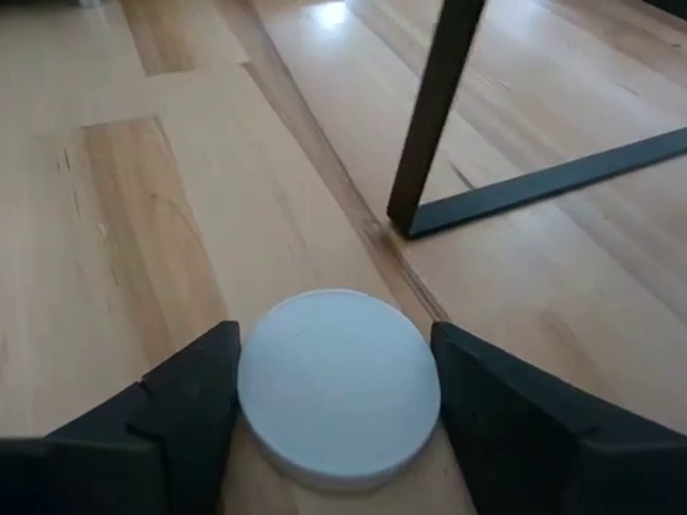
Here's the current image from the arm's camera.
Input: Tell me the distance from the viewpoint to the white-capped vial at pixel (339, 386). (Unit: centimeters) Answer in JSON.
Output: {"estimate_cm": 8.6}
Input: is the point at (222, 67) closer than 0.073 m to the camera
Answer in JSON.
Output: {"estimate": false}
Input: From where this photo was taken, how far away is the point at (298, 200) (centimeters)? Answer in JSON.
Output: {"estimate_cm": 12.0}
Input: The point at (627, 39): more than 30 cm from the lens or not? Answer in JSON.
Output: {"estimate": false}
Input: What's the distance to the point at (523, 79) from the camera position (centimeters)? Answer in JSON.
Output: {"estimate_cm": 17.3}
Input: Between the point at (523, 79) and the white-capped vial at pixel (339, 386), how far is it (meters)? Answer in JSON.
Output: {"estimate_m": 0.139}
